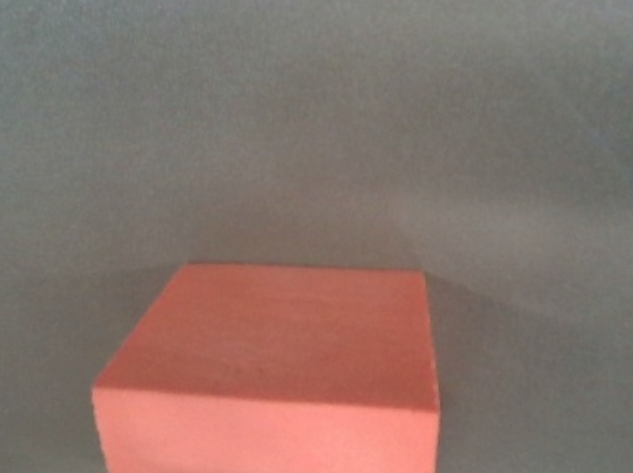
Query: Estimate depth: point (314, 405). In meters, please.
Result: 0.107
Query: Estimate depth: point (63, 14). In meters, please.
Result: 0.149
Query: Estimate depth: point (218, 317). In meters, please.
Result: 0.137
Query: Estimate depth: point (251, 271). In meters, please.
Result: 0.161
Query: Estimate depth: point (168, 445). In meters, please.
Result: 0.113
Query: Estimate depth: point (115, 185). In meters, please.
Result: 0.162
